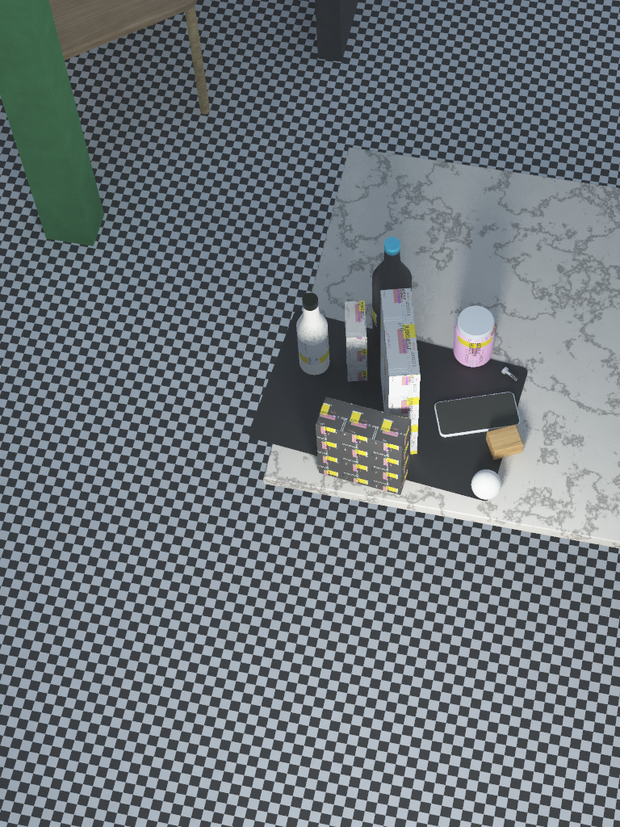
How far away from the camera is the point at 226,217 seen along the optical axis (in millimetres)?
4378

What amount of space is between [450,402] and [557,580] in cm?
89.6

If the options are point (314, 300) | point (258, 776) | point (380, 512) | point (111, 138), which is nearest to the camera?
point (314, 300)

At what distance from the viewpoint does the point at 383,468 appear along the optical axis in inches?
116.10

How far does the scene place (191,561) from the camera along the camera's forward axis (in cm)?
389.2

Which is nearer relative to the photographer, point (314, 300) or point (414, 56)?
point (314, 300)

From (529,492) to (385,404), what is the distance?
1.048 ft

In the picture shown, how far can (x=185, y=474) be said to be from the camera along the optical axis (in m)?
4.01

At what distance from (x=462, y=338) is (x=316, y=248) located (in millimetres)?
1311

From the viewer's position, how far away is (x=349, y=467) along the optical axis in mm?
2991

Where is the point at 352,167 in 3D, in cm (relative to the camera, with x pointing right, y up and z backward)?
(9.1, 52.5, -340.3)

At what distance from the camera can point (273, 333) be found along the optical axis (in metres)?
4.20

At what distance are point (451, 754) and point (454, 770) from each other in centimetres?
3.8

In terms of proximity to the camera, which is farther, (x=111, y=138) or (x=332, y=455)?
(x=111, y=138)

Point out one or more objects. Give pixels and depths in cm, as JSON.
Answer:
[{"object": "ball", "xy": [486, 484], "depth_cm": 297.1}, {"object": "jar", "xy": [474, 336], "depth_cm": 305.4}]

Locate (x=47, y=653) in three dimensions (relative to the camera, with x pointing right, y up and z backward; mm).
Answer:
(-626, -572, -3793)

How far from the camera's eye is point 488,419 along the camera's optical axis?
308.8 centimetres

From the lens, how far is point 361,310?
3.03 m
